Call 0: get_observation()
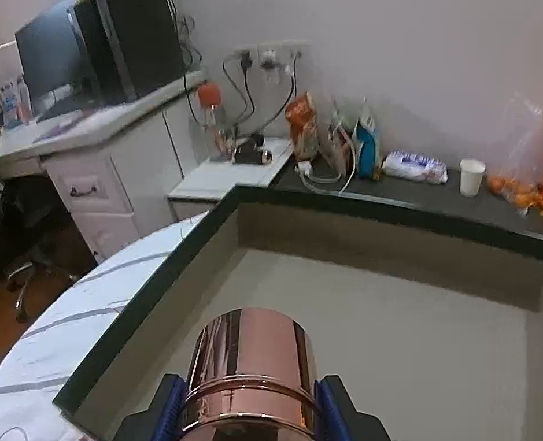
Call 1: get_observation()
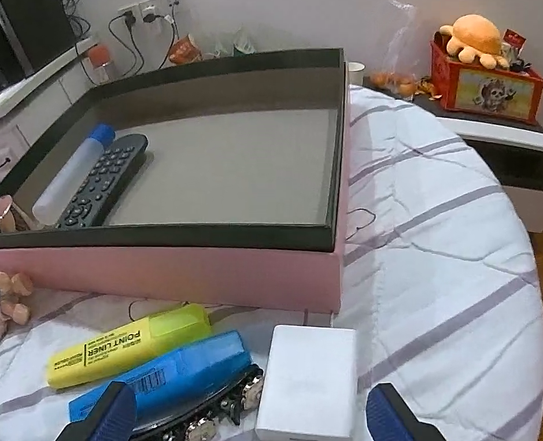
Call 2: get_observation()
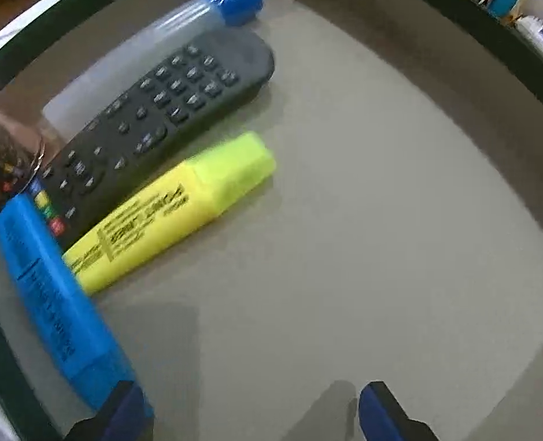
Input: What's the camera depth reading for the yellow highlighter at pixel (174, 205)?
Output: 132 millimeters
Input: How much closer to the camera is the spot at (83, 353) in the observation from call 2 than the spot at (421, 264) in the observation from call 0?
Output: 160 millimeters
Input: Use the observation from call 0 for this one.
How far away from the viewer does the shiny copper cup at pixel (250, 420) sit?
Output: 80 millimeters
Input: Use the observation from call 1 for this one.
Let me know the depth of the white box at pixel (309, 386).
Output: 129 millimeters
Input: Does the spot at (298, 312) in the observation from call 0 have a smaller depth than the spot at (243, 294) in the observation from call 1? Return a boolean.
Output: false
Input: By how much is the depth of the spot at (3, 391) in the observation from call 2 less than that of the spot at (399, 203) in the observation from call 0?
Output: 187 millimeters
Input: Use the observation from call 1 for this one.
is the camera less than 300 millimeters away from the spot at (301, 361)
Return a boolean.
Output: true
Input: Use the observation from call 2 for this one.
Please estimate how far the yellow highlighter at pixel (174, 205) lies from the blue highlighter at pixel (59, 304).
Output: 57 millimeters
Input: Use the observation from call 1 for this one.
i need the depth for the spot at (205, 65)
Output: 327 millimeters
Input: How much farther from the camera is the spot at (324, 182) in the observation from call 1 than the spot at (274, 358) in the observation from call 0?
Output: 139 millimeters
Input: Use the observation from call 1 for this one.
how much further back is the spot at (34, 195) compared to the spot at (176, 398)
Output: 139 millimeters
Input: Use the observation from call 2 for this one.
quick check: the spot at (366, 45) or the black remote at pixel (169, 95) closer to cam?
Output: the black remote at pixel (169, 95)
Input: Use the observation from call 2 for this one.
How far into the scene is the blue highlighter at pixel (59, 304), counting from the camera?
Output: 110 millimeters
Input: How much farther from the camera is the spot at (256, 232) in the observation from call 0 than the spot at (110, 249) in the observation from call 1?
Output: 152 millimeters
